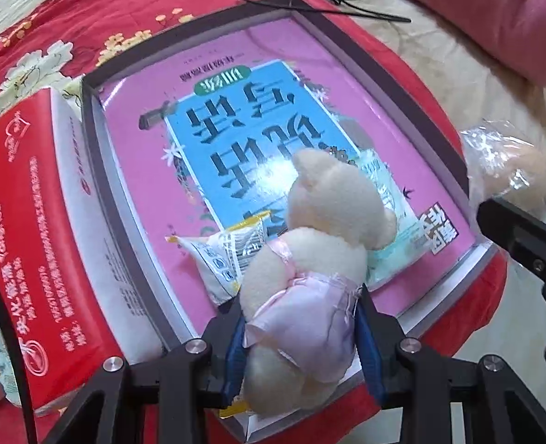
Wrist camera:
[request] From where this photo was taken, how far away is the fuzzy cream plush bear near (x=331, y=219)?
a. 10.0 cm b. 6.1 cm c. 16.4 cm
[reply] a
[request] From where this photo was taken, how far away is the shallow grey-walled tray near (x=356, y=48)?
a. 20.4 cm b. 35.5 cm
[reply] a
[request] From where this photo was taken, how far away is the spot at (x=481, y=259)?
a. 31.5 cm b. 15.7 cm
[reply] b
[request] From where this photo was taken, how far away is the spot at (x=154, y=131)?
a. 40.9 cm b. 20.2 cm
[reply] b
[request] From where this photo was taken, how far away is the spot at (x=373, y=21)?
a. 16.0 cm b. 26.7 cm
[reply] b
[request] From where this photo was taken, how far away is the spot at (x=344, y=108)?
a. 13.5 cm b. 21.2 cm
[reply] b
